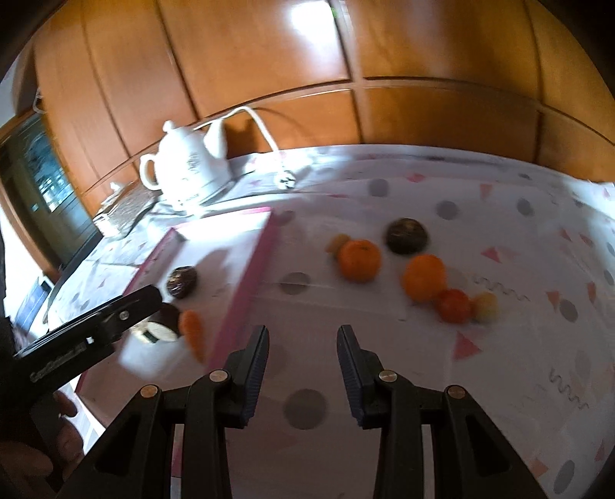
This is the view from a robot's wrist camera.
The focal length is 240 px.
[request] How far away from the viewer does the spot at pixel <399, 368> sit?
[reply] 0.151 m
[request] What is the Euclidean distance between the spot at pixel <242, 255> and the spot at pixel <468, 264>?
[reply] 0.257 m
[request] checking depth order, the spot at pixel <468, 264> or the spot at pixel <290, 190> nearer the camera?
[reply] The spot at pixel <468, 264>
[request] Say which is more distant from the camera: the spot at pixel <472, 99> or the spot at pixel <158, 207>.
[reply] The spot at pixel <158, 207>
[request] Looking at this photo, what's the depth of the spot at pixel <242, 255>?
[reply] 0.279 m
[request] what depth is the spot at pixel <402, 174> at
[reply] 0.335 m
